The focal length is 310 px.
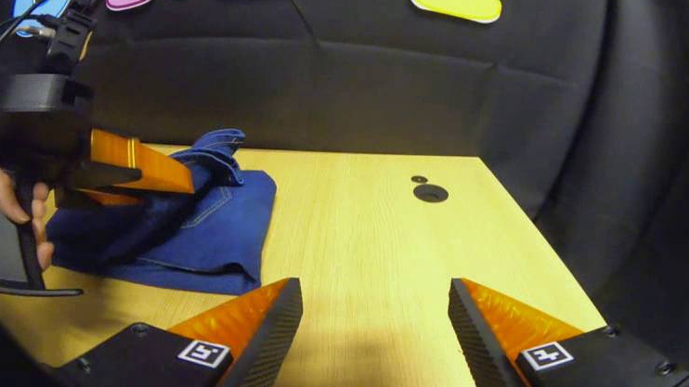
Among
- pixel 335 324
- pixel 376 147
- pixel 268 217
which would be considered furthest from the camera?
pixel 376 147

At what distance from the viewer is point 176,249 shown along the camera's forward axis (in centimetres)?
28.5

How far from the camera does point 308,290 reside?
289 millimetres

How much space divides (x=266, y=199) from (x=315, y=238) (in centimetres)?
9.0

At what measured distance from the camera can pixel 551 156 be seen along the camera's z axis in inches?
21.31

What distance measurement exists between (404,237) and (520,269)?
0.15 meters

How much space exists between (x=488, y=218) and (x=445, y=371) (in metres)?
0.26

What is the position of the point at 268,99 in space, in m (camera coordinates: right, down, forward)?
(-0.131, -0.175, 0.466)

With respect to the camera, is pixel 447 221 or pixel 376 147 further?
pixel 376 147

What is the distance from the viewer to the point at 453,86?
1.424 feet

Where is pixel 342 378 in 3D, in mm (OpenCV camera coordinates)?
(-7, 176, 203)

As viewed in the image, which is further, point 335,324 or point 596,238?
point 596,238

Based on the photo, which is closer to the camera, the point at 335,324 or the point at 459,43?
the point at 335,324

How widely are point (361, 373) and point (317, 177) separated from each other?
34.9cm

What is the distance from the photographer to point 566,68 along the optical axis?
392 millimetres

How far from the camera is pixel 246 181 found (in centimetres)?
39.6

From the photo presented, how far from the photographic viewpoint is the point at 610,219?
1.433 ft

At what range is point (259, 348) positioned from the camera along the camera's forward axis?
88 mm

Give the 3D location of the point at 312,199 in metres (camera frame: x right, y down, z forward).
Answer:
(-0.047, 0.011, 0.432)

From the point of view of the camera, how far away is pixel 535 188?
0.62 metres

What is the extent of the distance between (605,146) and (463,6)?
0.43 metres

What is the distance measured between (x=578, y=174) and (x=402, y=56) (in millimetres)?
477

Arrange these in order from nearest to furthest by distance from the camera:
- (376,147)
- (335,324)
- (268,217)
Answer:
(335,324) < (268,217) < (376,147)
